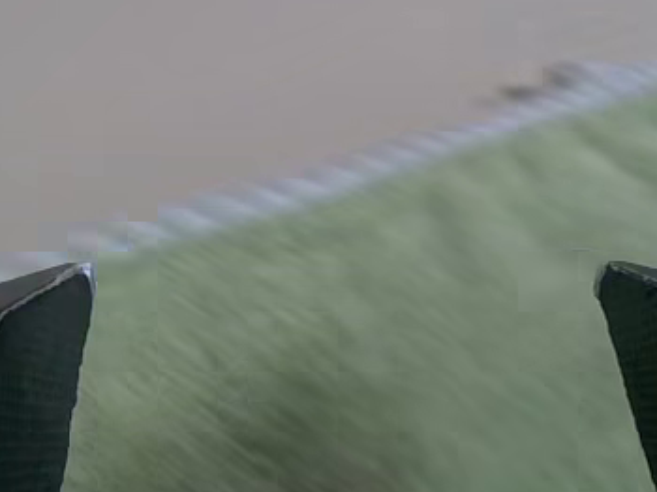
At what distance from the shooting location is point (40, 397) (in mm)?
82

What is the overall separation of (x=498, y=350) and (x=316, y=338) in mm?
39

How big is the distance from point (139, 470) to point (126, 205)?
0.206 ft

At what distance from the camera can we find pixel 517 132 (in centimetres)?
22.0

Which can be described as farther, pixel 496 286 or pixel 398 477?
pixel 496 286

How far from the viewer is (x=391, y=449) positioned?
0.135 meters

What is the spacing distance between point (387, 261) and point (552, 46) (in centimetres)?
14.4

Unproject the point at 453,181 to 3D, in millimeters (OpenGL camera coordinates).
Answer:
(32, 17, -195)

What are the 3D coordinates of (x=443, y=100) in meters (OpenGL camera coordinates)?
(0.035, 0.044, -0.225)

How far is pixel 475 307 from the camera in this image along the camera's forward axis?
165 mm

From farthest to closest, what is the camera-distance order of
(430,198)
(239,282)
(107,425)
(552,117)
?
(552,117) > (430,198) > (239,282) > (107,425)

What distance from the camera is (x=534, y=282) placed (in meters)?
0.176

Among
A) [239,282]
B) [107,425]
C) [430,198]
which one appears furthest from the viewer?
[430,198]

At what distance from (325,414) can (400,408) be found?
0.049 feet

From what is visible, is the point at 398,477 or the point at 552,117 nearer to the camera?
the point at 398,477

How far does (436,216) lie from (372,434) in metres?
0.066

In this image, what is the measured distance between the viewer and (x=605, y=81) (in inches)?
10.07

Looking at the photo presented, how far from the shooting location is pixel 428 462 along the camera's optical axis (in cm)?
13.5

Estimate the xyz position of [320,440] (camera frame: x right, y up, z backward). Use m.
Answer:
(-0.002, -0.035, -0.132)

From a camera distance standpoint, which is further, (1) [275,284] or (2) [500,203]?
(2) [500,203]

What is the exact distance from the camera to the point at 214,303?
0.485ft

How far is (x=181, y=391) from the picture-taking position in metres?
0.132
